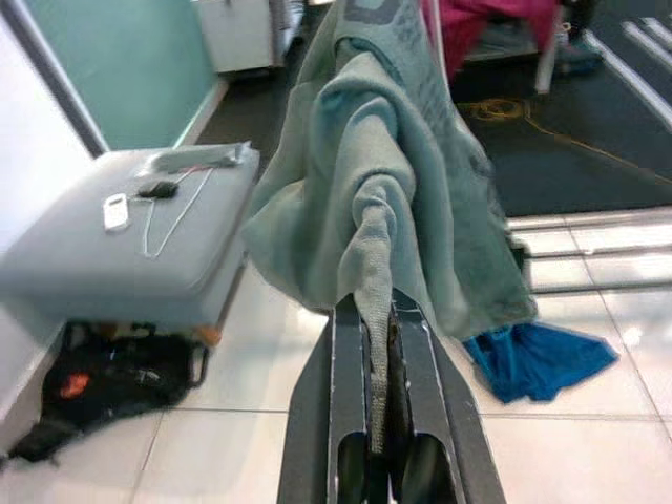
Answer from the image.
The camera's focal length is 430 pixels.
The photo places pixel (252, 221) at a depth of 7.6 in.
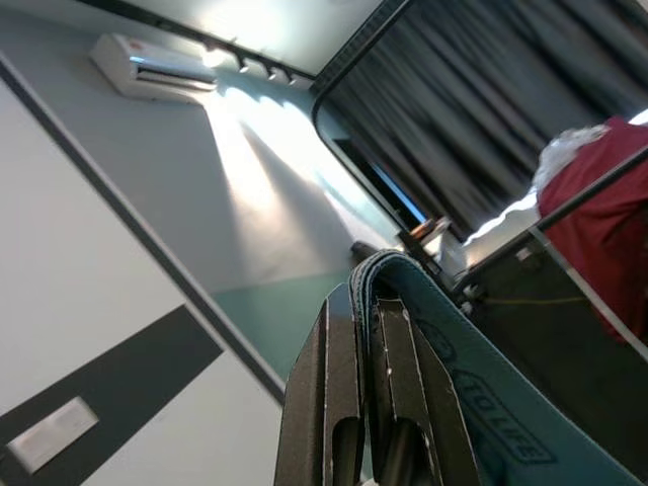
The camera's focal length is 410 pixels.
The photo places pixel (81, 429) at a depth of 34.5 in.
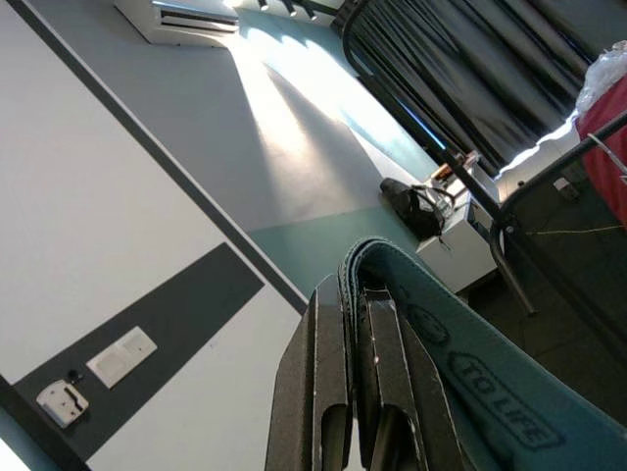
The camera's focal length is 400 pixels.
The photo places pixel (109, 358) at a depth of 34.8 in.
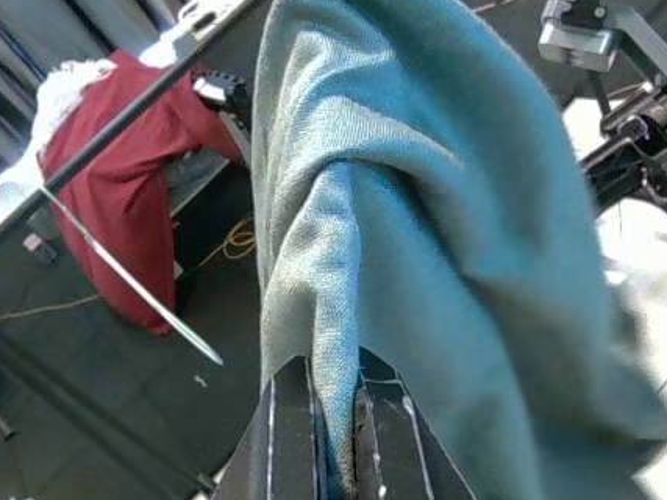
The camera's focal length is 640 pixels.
The photo places pixel (653, 105) at a depth of 15.9 in.
